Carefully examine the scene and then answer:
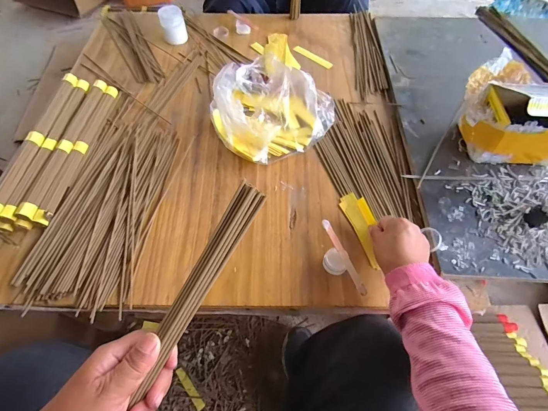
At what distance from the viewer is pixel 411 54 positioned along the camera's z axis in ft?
2.280

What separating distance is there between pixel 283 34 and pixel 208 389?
2.918 ft

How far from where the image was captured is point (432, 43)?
71.5cm

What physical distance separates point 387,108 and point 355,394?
1.686 ft

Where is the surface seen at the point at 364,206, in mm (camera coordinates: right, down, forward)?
(143, 2, 479)

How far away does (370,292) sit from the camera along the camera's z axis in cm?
43.8

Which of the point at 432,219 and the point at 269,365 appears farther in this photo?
the point at 269,365

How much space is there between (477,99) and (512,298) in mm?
626

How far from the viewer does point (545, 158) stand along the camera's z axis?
51.3cm

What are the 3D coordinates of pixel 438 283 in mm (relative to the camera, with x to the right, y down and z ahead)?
(187, 89, 345)

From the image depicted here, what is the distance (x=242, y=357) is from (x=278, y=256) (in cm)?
44.9

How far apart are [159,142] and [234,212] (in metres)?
0.382

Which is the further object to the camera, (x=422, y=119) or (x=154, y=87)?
(x=154, y=87)

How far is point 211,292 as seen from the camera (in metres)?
0.433

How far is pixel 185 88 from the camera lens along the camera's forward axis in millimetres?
661

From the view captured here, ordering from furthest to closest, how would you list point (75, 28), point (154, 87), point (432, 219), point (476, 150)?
1. point (75, 28)
2. point (154, 87)
3. point (476, 150)
4. point (432, 219)

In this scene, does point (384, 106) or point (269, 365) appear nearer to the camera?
point (384, 106)

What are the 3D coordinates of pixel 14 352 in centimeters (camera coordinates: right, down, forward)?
(-34.2, 19.3, 39.8)

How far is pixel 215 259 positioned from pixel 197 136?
1.280 ft

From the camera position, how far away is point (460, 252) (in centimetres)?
44.6

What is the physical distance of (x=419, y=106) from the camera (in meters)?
0.607

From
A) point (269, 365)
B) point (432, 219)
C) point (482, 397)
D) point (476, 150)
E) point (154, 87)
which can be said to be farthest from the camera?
point (269, 365)

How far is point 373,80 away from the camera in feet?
2.200
